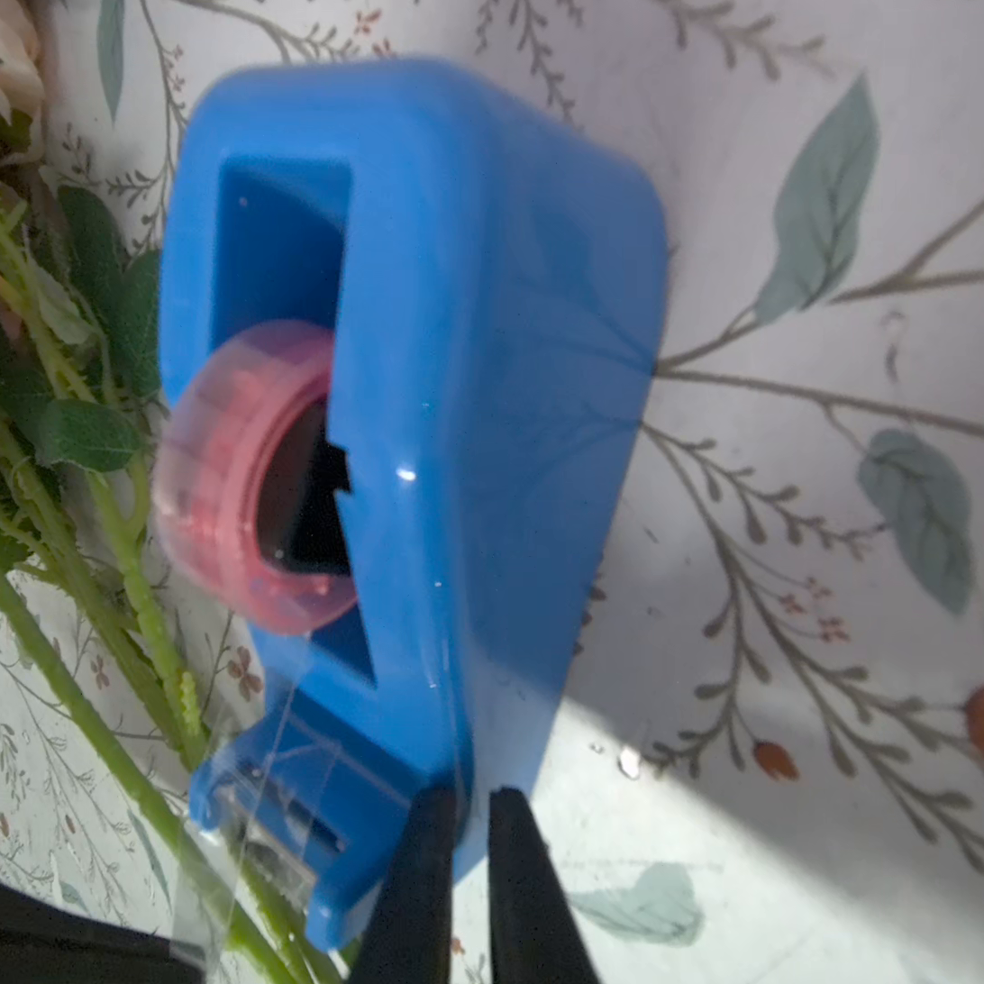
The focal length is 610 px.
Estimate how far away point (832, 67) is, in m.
0.079
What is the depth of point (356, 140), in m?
0.068
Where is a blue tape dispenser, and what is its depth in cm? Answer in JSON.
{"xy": [416, 254], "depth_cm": 6.4}
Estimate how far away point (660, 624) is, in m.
0.101
